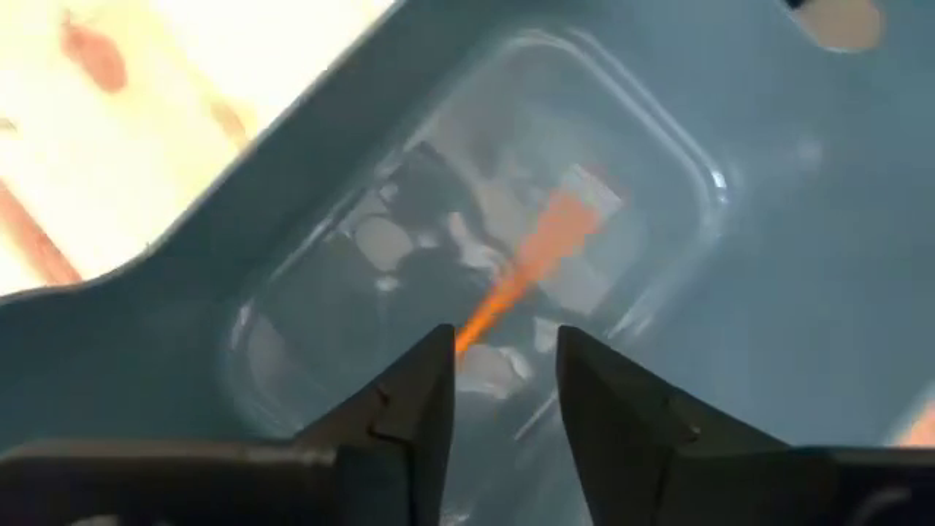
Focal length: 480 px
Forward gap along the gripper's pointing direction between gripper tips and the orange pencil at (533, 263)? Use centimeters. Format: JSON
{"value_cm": 12.3}

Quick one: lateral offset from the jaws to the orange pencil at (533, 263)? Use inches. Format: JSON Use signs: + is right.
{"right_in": 0.8}

